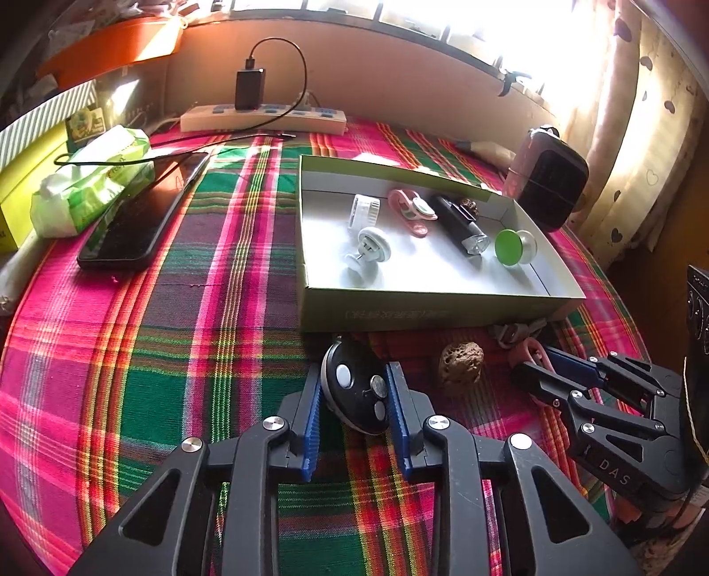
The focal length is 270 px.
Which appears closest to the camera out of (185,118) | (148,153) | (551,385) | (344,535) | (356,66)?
(344,535)

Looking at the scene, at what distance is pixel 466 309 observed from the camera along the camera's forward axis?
147mm

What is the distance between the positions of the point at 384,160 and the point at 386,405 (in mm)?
296

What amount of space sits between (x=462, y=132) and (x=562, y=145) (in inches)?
12.61

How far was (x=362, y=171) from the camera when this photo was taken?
0.714ft

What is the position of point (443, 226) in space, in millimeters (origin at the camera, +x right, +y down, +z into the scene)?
(83, -70, 239)

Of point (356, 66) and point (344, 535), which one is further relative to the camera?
point (356, 66)

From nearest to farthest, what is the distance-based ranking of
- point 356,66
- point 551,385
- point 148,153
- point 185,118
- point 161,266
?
point 551,385, point 161,266, point 148,153, point 185,118, point 356,66

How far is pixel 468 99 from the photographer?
0.42m

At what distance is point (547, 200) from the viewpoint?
273mm

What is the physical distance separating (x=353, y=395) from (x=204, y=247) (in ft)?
0.46

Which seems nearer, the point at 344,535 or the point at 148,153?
the point at 344,535

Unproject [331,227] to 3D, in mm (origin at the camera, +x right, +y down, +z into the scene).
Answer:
(-17, -55, 199)

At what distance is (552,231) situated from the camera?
315mm

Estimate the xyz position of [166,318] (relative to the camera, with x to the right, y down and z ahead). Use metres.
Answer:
(-0.105, 0.010, 0.127)

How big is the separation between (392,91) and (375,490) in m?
0.59

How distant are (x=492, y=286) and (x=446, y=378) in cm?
11.7

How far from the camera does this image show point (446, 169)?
1.189 ft

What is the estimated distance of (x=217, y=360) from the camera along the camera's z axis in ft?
0.40

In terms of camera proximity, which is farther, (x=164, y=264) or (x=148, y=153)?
(x=148, y=153)

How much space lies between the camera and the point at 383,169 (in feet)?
0.72

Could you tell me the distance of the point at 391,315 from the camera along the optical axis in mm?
139

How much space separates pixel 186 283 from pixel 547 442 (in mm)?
251
